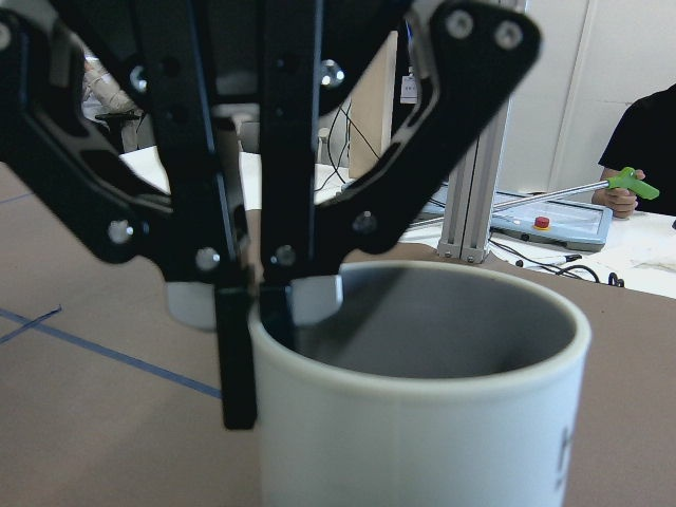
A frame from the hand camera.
[request] Distance from camera to the spot at [632, 171]: does it exceed 55 cm?
[A] No
[B] Yes
[reply] [B] Yes
[request] In the actual world, the spot at [632, 171] is how far from the spot at [265, 426]?
[A] 125.7 cm
[B] 67.8 cm
[C] 36.6 cm
[reply] [A] 125.7 cm
[request] Checking: how far is the spot at [295, 394] from the spot at [575, 240]?
[A] 100.1 cm
[B] 154.3 cm
[C] 64.9 cm
[D] 237.9 cm
[reply] [A] 100.1 cm
[request] Give me the depth of the spot at [574, 161].
[A] 495.4 cm
[B] 233.0 cm
[C] 109.6 cm
[reply] [B] 233.0 cm
[request] From the viewpoint of this shot, is the spot at [295, 394] under 20 cm away?
[A] Yes
[B] No
[reply] [A] Yes
